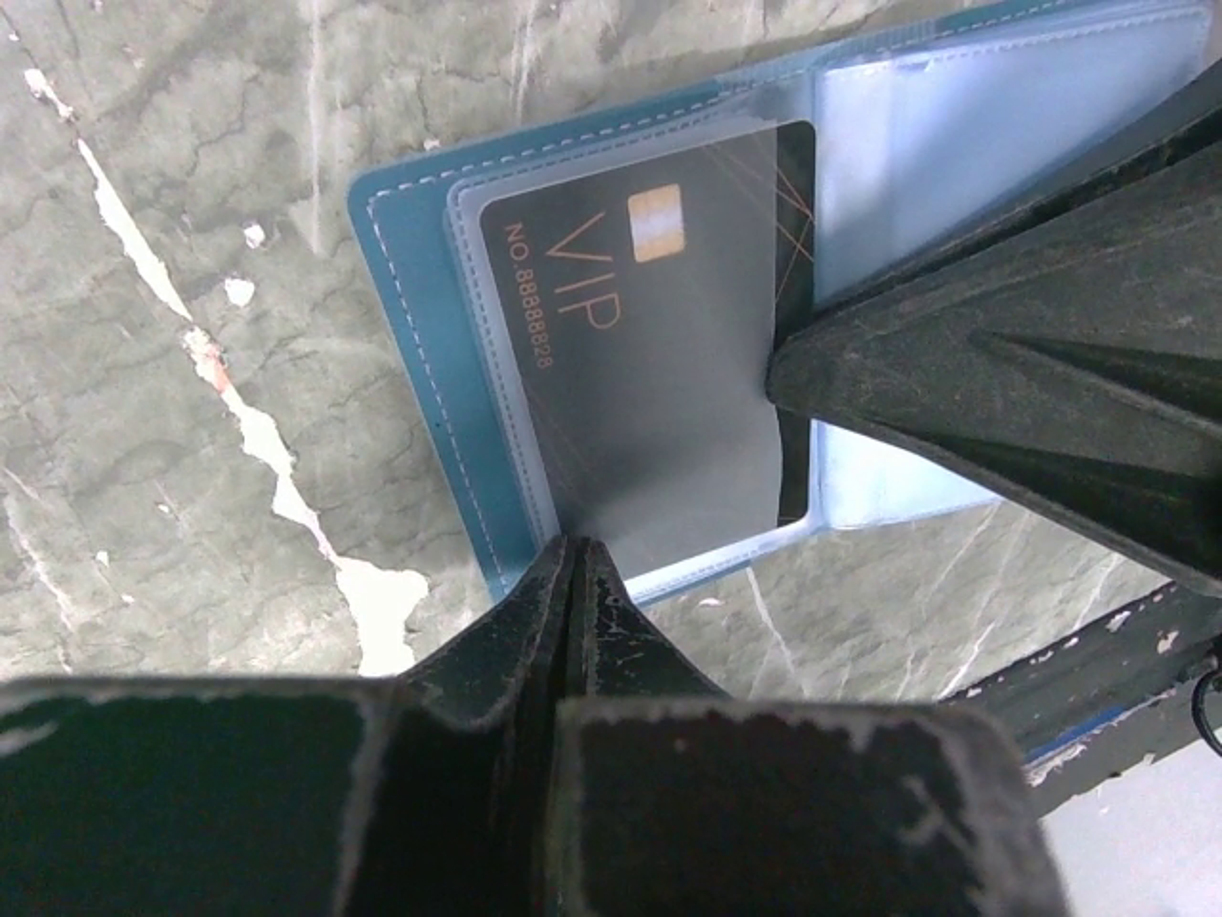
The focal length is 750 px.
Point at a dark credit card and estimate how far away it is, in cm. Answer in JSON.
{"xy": [655, 277], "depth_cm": 12.6}
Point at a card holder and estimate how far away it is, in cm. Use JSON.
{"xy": [422, 209], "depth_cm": 11.1}
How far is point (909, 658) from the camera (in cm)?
22.4
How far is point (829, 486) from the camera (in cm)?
16.5
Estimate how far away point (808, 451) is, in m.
0.157
